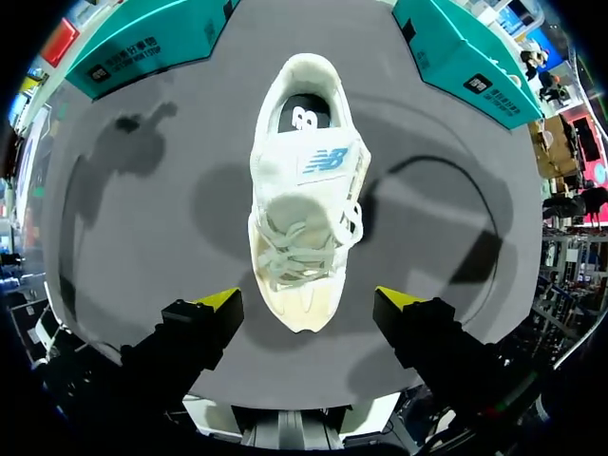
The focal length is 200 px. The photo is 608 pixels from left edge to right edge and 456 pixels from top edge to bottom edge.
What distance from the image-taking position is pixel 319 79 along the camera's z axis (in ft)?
0.520

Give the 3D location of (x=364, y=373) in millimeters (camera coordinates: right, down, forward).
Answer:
(90, 252, 246)

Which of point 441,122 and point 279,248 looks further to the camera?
point 441,122

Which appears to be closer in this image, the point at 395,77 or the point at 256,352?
the point at 256,352

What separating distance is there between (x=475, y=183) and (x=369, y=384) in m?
0.411

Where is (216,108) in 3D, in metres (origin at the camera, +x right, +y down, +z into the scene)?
(-0.134, -0.160, 0.239)

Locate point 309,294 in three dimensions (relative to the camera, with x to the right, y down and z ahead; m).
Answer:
(0.001, 0.070, 0.179)

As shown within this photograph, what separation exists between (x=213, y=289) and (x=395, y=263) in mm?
249

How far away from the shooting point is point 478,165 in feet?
0.932

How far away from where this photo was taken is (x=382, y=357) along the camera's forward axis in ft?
0.822

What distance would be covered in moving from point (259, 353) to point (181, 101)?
1.315ft

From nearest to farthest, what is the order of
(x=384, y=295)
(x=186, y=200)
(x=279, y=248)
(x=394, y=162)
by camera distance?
(x=384, y=295)
(x=279, y=248)
(x=186, y=200)
(x=394, y=162)

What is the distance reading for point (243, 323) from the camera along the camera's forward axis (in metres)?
0.234

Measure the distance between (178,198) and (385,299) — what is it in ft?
0.871

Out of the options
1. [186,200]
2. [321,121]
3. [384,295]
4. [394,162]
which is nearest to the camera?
[384,295]

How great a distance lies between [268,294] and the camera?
18.9 centimetres

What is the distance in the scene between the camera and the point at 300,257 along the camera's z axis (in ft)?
0.522

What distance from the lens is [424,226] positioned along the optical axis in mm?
264

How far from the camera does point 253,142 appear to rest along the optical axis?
0.244m

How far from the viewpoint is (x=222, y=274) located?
0.234 meters

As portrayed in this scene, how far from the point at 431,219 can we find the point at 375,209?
0.328 feet

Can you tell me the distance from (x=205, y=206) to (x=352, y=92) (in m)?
0.269

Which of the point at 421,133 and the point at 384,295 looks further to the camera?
the point at 421,133
